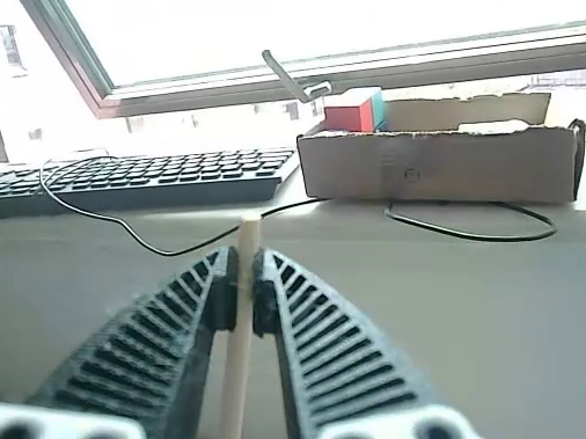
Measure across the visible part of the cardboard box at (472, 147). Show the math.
Physical size ≈ 17.9 cm
Endpoints: (299, 147), (584, 147)
Size in pixels = 584 - 299 = 285 px
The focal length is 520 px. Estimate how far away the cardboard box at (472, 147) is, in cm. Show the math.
Distance = focal length × physical size / size in pixels = 520 × 17.9 / 285 = 32.7 cm
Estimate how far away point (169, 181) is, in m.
0.442
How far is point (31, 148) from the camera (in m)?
0.780
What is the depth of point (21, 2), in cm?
77.5
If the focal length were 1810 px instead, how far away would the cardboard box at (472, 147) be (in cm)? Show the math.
Distance = focal length × physical size / size in pixels = 1810 × 17.9 / 285 = 113.7 cm
